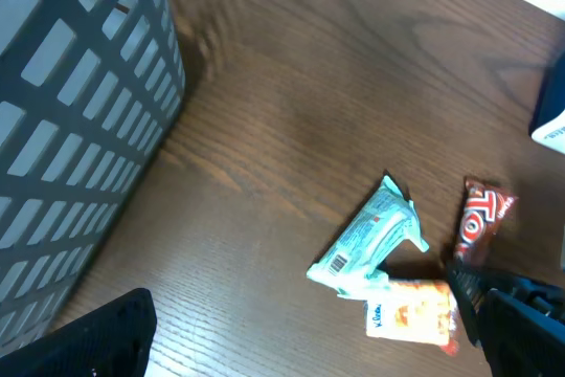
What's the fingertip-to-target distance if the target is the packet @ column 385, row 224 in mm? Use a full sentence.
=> The packet @ column 385, row 224 is located 229 mm from the end effector's fingertips.
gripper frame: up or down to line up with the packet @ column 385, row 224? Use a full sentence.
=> In the tool frame, pointing straight at the packet @ column 385, row 224 requires the gripper to move down.
